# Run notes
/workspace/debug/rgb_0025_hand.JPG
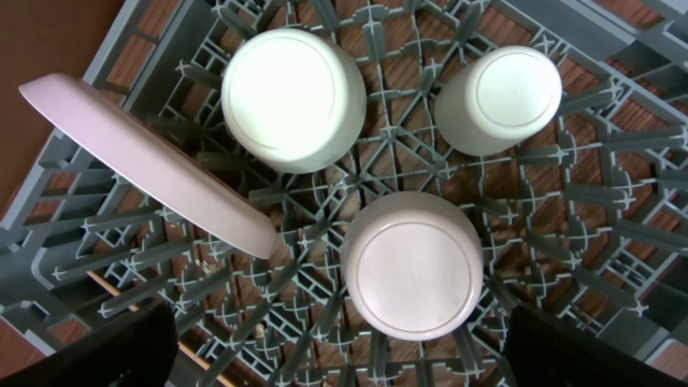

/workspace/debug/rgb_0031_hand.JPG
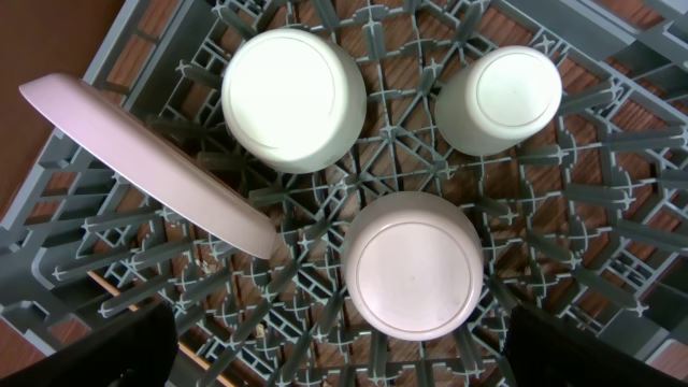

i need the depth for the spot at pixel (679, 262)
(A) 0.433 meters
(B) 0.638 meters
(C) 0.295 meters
C
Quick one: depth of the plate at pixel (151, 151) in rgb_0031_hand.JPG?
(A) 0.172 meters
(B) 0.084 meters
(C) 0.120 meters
A
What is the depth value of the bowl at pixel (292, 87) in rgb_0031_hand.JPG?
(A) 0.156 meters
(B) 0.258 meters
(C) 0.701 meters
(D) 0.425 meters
B
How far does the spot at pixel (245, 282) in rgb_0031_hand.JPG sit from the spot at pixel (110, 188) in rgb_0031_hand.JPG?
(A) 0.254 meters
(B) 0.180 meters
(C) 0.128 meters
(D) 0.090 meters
B
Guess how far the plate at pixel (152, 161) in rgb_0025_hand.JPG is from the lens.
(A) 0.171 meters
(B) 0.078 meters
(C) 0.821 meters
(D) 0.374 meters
A
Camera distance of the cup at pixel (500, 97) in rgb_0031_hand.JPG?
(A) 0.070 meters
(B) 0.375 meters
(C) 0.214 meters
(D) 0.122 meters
C
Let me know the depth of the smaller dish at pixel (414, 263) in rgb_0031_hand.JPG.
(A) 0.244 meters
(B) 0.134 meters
A
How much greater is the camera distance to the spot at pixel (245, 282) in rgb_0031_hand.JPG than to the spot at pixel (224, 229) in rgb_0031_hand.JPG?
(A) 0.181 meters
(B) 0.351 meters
A
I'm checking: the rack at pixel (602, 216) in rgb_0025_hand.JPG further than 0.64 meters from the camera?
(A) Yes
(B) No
B
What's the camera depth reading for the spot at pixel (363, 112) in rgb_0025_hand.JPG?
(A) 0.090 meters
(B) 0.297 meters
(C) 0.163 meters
B
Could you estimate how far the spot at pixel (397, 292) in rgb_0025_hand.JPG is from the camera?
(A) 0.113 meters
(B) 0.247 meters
B
